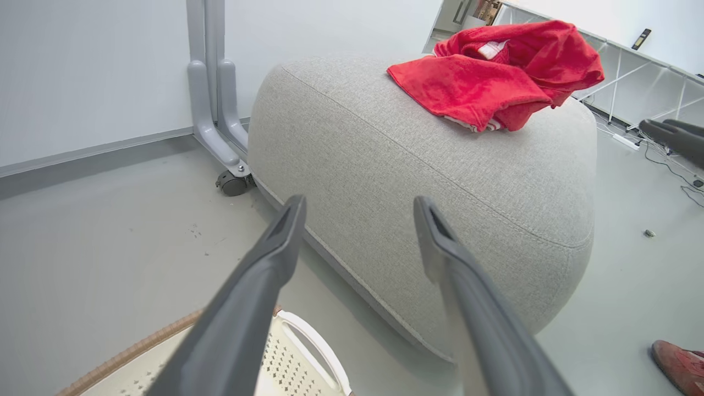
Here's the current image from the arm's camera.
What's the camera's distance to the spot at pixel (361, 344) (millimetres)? 458
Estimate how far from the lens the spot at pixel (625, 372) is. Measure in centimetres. 53.6
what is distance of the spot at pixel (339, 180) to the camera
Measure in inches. 14.6
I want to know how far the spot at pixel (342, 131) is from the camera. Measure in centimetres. 36.4
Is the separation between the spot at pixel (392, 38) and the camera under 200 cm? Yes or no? Yes.
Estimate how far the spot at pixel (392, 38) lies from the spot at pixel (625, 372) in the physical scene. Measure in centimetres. 117.9
